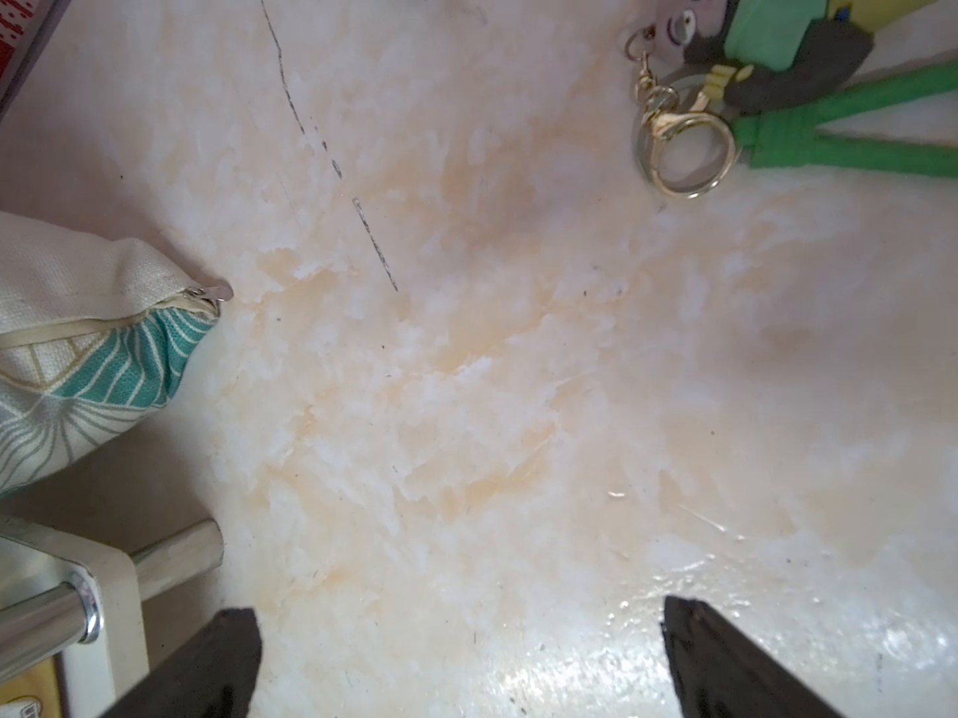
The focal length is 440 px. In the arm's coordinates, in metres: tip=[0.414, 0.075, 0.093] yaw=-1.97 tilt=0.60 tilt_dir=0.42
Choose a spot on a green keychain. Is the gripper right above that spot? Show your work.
Green keychain: at (772, 136)
Where the gripper would land: (557, 518)
Error right in the image ≈ 0.061 m
Error up in the image ≈ 0.115 m
Image right, in the arm's axes = (cos(yaw), sin(yaw)) = (cos(-1.97), sin(-1.97)) = (-0.389, -0.921)
Image up, in the arm's axes = (-sin(yaw), cos(yaw)) = (0.921, -0.389)
Move = error right × image right + error up × image up = 0.061 × (-0.389, -0.921) + 0.115 × (0.921, -0.389) = (0.082, -0.101) m
Goal = tip + move = (0.414, 0.075) + (0.082, -0.101) = (0.496, -0.026) m
Distance to move = √(0.082² + (-0.101)²) = 0.130 m
Lined up (within 0.02 m)? 0.130 ≥ 0.02, so no
